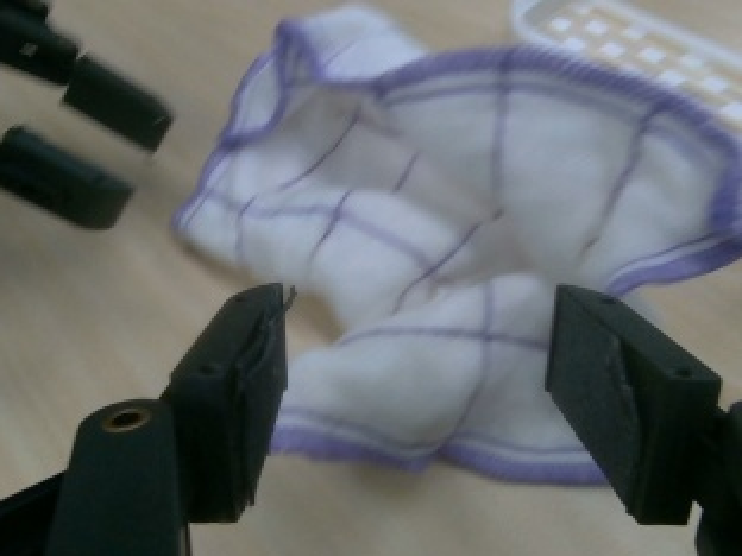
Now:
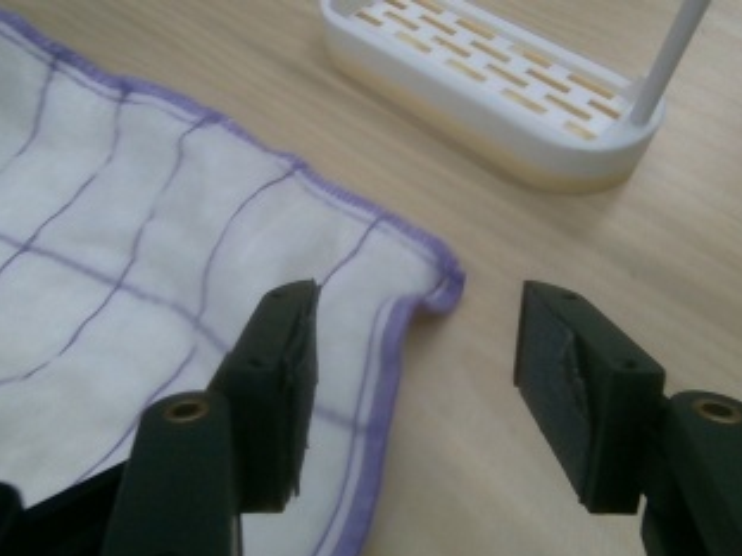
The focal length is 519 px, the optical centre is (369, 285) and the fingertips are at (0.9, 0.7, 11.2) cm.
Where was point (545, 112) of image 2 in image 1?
out of view
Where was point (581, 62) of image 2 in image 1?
out of view
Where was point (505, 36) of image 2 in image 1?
[697, 52]
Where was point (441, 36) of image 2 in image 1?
[629, 53]
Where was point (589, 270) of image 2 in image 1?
out of view
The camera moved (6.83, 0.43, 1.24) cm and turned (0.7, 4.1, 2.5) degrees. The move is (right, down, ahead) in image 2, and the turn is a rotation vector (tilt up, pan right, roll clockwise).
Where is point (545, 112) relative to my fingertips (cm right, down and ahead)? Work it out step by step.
Match in image 1: out of view, so can't triangulate
Estimated depth ≈ 21.6 cm
Right of the camera = (x - centre x) * depth / focal length = (545 - 369) * 21.6 / 519 = 7.3 cm
Down from the camera = (y - centre y) * depth / focal length = (112 - 285) * 21.6 / 519 = -7.2 cm
From the fingertips = (right, down, depth) - fingertips = (7.3, -7.2, 21.6) - (0.9, 0.7, 11.2) = (6.4, -7.9, 10.4) cm
Would the fingertips close on that exact spot? no
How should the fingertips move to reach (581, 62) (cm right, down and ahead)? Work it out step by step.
Match in image 1: out of view, so can't triangulate
Estimated depth ≈ 22.7 cm
Right of the camera = (x - centre x) * depth / focal length = (581 - 369) * 22.7 / 519 = 9.3 cm
Down from the camera = (y - centre y) * depth / focal length = (62 - 285) * 22.7 / 519 = -9.8 cm
From the fingertips = (right, down, depth) - fingertips = (9.3, -9.8, 22.7) - (0.9, 0.7, 11.2) = (8.4, -10.5, 11.5) cm
Would the fingertips close on that exact spot? no
